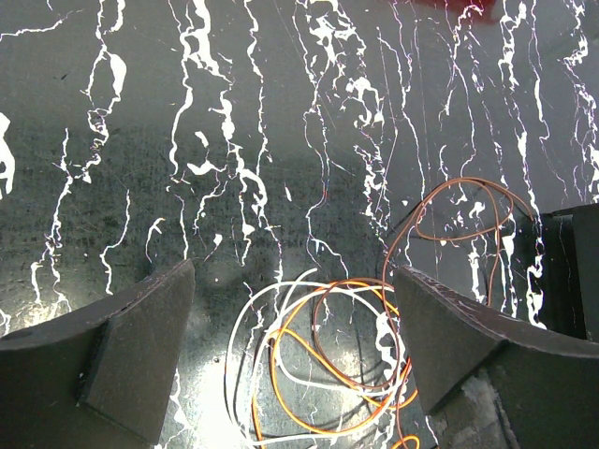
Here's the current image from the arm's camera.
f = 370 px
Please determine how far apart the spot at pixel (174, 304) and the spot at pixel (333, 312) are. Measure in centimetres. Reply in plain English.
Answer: Estimated: 15.6 cm.
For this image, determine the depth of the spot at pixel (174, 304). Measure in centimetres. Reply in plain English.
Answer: The camera is 12.3 cm from the spot at pixel (174, 304).
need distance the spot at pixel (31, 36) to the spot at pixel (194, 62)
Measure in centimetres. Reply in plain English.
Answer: Just about 9.2 cm.
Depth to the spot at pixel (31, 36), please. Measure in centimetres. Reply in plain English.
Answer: Approximately 21.1 cm.
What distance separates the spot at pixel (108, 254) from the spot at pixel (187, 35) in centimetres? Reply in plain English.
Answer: ~15.7 cm
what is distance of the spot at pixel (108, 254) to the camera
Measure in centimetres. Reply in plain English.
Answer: 21.0 cm, roughly.
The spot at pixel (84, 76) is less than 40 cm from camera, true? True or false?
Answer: True
